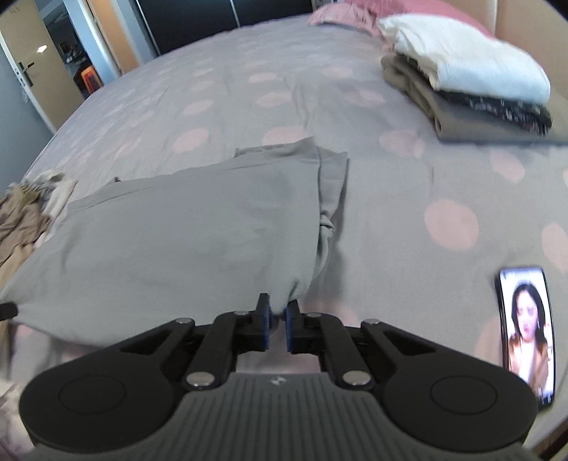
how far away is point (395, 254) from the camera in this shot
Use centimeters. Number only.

24.9

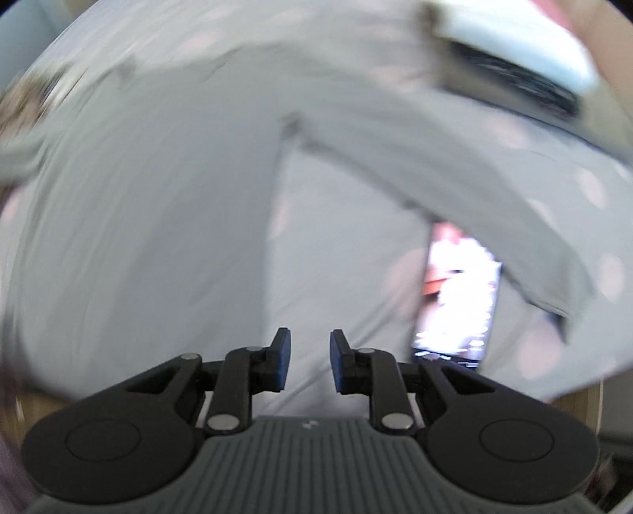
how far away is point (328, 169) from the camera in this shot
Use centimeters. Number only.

30.1

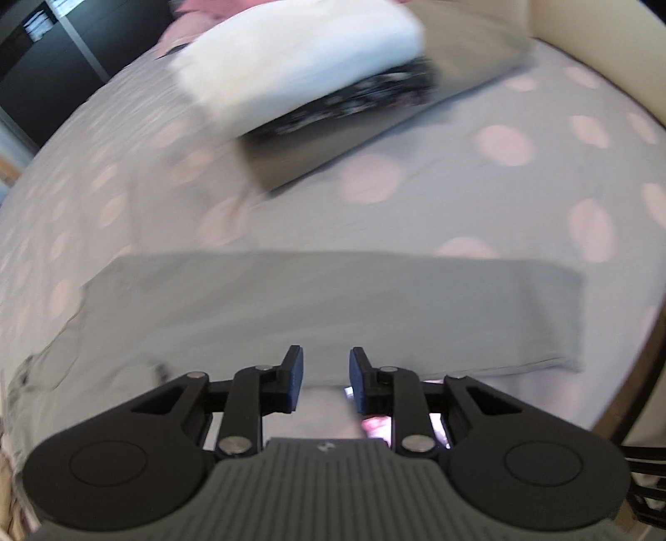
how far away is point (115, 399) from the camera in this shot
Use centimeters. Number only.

28.9

